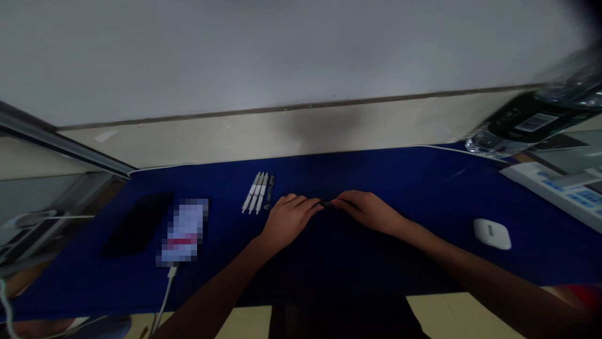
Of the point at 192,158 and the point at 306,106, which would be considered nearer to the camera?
the point at 306,106

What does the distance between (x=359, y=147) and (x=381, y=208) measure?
0.835 feet

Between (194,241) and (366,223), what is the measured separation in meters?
0.33

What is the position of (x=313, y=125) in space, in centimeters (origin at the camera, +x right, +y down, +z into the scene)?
(1.5, -13.3, 35.4)

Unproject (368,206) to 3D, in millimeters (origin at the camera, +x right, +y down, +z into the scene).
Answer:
(105, 87, 252)

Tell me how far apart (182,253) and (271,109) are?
1.361 feet

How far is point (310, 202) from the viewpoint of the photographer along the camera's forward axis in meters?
0.29

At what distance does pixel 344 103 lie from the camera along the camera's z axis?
0.32 m

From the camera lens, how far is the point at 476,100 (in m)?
0.34

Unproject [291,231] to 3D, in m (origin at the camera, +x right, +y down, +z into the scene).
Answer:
(-0.027, 0.142, 0.248)

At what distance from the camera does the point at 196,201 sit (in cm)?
34.6

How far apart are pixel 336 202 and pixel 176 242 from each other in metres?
0.32

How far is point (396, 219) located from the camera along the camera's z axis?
23.7cm

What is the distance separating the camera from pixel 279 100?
0.31 metres

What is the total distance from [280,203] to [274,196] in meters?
0.08

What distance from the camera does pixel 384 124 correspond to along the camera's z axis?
373mm

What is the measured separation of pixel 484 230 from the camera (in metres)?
0.27

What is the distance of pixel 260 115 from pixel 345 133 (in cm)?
21.6

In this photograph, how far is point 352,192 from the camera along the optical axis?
0.29m
